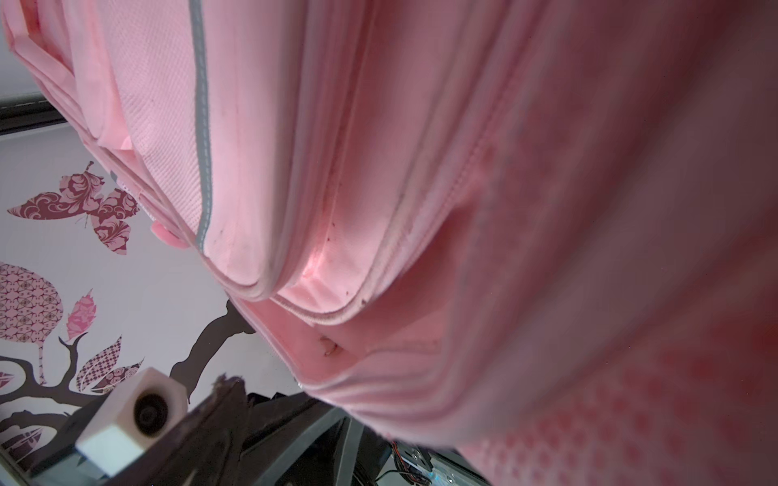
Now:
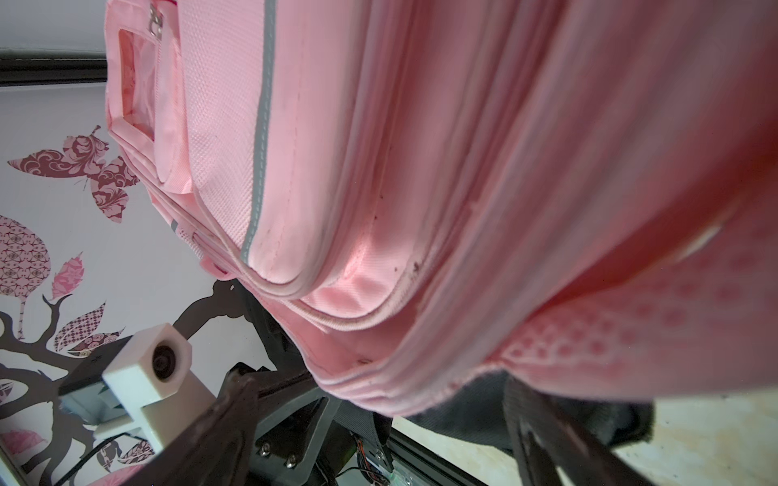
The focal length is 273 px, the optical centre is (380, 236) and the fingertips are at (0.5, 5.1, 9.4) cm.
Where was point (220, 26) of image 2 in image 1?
out of view
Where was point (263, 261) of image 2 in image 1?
[219, 257]
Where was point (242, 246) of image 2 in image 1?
[196, 233]
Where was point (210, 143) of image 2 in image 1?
[146, 107]
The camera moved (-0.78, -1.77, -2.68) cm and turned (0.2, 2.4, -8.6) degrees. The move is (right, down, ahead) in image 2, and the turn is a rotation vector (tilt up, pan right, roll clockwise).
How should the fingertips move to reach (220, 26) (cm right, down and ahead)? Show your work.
Same point in image 1: out of view, so can't triangulate
Depth by eye ~ 11.5 cm
Right of the camera ~ -6.8 cm
Down from the camera ~ -8.3 cm
From the fingertips = (right, down, depth) - fingertips = (-6.8, -8.3, 11.5) - (0.5, 5.1, 9.4) = (-7.3, -13.4, 2.1) cm
Is that point where the fingertips would close? no
